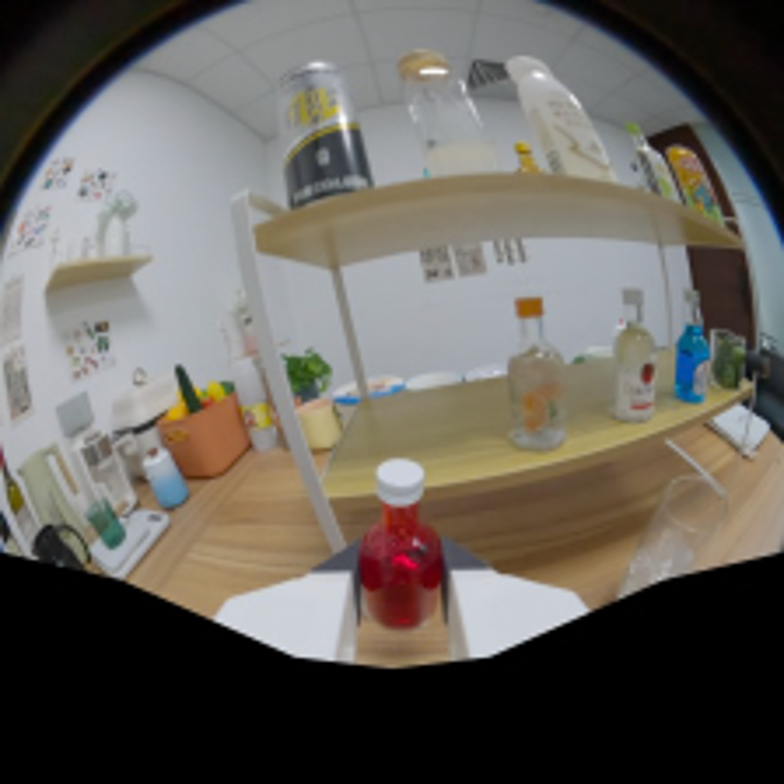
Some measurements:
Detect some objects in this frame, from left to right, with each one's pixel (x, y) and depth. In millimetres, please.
orange storage basket: [211, 439], 553 mm
white plastic bottle: [246, 376], 619 mm
green potted plant: [309, 376], 1357 mm
two-tier wooden shelf: [460, 435], 230 mm
clear bottle with orange cap: [537, 379], 166 mm
clear bottle with white cap: [635, 348], 160 mm

